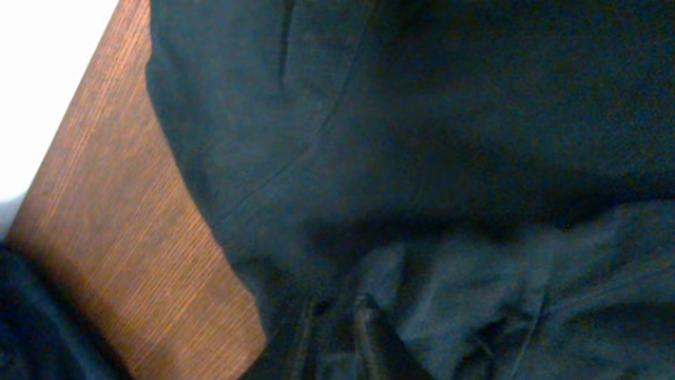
Operator: How much farther forward along the tool axis is the dark cloth at pixel <423, 143> than the fingertips?
Robot: Around 7 cm to go.
Operator: wrist camera vertical offset from the gripper's centerline to the dark cloth at pixel <423, 143>
Robot: Looks like 3 cm up.
Operator: Looking at the image, how far left or right of the fingertips is the dark cloth at pixel <423, 143>?
Robot: That's 4 cm right.
